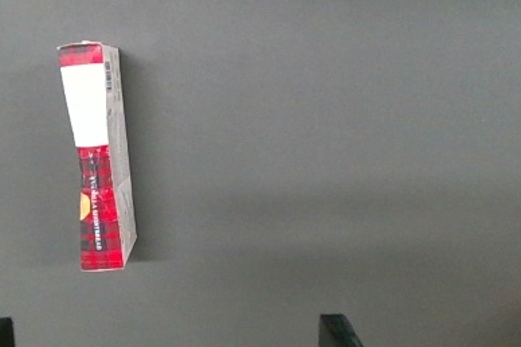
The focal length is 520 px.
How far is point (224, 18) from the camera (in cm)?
50.5
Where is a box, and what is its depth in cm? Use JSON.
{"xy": [91, 62], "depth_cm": 43.3}
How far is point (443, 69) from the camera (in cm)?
51.3
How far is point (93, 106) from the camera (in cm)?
43.7
